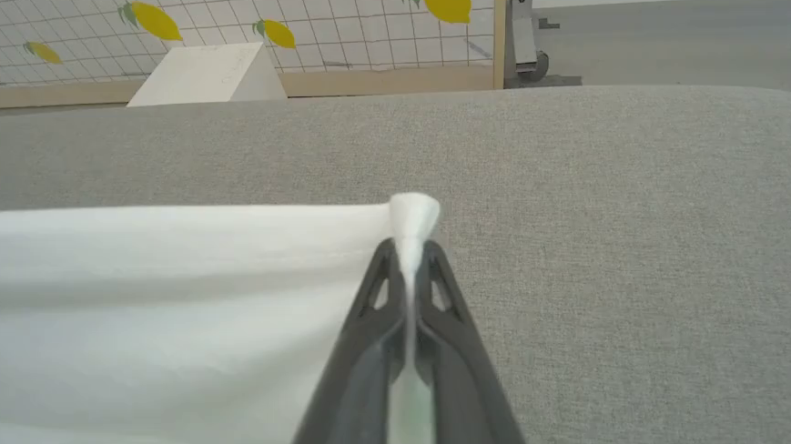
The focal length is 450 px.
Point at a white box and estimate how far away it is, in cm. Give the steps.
Pixel: (206, 74)
Edge pixels: (149, 76), (276, 70)
Apparent size = √((276 − 149)² + (76 − 70)²) = 127 px
Actual size ≈ 25.4 cm
Depth = focal length × actual size ÷ apparent size = 450 × 25.4 ÷ 127 = 90.0 cm
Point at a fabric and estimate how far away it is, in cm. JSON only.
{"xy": [711, 254], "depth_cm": 24.8}
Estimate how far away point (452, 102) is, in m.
0.378
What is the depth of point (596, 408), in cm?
20.7
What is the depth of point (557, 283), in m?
0.247
